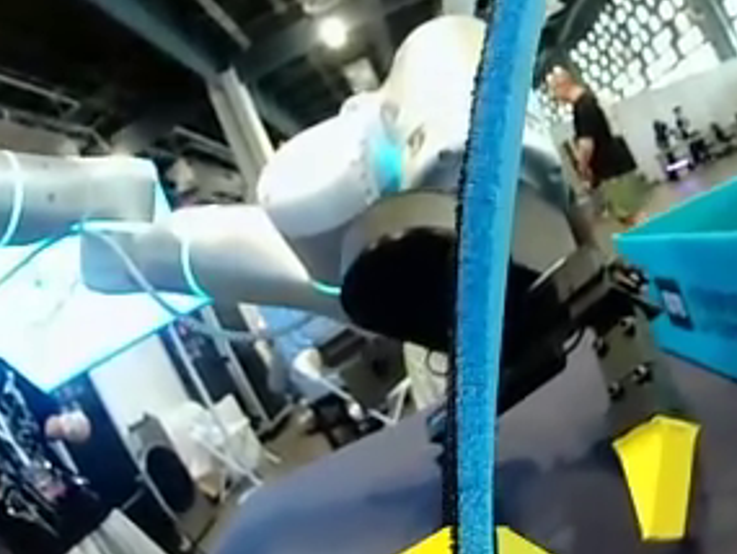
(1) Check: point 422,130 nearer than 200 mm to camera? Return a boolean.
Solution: false
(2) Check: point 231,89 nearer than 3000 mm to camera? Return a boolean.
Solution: false
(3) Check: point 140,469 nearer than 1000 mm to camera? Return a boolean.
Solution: false
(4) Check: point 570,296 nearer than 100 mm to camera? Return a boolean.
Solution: false
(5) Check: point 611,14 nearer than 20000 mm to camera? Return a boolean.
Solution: true
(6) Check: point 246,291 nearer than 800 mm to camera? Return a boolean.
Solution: true
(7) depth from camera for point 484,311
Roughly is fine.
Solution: 76 mm
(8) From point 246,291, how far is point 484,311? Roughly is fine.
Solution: 457 mm
